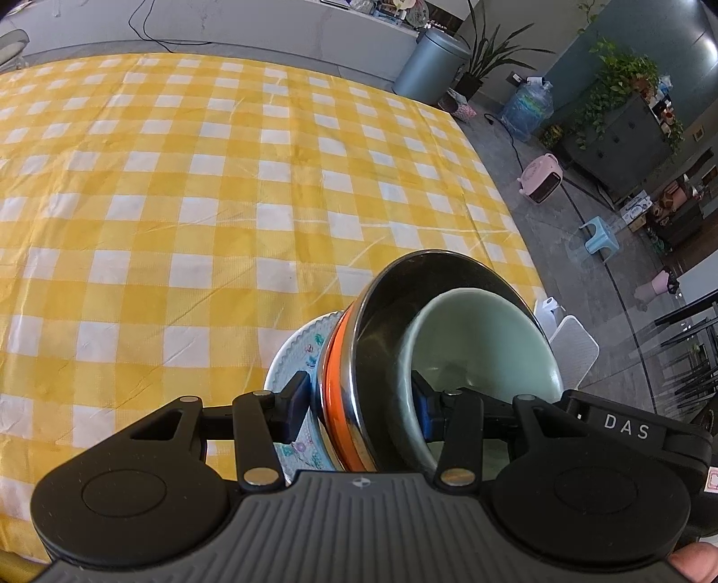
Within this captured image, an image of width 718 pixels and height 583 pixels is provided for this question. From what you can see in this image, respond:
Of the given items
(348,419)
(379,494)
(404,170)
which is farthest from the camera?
(404,170)

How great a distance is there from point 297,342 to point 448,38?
5.315 ft

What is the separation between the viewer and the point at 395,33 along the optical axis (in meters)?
1.222

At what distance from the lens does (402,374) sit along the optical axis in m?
0.115

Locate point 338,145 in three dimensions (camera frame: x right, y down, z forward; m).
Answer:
(-0.024, -0.175, 0.349)

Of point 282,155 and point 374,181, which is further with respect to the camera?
point 374,181

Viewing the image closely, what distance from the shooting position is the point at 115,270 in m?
0.189

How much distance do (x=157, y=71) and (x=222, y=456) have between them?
44.7 cm

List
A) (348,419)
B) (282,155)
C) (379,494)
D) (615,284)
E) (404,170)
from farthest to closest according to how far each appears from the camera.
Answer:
(615,284) > (404,170) > (282,155) > (348,419) > (379,494)

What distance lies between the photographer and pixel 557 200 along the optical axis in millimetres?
1677

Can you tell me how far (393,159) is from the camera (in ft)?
1.242

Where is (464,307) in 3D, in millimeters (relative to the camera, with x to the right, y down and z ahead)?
(51, 4, 158)

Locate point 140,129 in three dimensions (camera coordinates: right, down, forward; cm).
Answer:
(-21.9, -17.0, 24.9)

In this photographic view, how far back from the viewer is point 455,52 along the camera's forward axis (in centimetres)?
115.5

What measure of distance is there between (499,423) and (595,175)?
3.156 meters

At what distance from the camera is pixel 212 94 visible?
0.312 m

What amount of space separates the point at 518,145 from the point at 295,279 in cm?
215.2

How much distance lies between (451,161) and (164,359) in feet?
1.422

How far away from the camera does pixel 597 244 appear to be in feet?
4.945

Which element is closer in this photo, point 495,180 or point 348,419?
point 348,419

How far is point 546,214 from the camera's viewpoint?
1.491 meters

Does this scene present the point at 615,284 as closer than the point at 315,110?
No

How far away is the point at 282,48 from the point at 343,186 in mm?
1431
